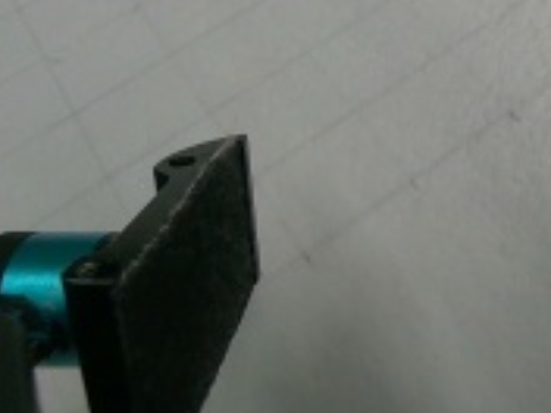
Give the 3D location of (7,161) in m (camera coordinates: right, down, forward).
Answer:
(-0.055, -0.010, 0.158)

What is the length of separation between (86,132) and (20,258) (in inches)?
3.02

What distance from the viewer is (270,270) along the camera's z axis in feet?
0.42

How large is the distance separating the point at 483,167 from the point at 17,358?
8.7 cm

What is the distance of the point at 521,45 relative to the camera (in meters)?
0.13

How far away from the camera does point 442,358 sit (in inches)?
4.40

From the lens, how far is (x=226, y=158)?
9.4cm

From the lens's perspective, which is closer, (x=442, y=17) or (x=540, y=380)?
(x=540, y=380)

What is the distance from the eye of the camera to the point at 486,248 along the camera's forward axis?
0.383 ft

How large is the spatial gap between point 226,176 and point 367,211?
41 millimetres

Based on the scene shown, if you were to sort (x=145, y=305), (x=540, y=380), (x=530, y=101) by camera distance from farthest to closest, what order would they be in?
(x=530, y=101) → (x=540, y=380) → (x=145, y=305)

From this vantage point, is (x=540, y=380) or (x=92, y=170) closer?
(x=540, y=380)

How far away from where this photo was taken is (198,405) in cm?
8.5

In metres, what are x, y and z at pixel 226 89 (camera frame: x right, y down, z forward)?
(-0.010, -0.025, 0.149)

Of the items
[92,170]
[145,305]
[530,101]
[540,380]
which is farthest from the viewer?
[92,170]

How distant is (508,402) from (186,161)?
6.2cm

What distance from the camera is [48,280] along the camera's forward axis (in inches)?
3.11

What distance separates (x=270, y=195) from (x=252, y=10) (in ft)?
0.16

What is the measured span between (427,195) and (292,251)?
0.03 meters

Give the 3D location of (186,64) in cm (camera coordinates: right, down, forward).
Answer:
(-1.9, -3.2, 15.6)

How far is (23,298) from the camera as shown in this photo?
0.08m

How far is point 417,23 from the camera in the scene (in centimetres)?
14.2

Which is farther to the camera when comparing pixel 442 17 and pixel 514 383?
pixel 442 17
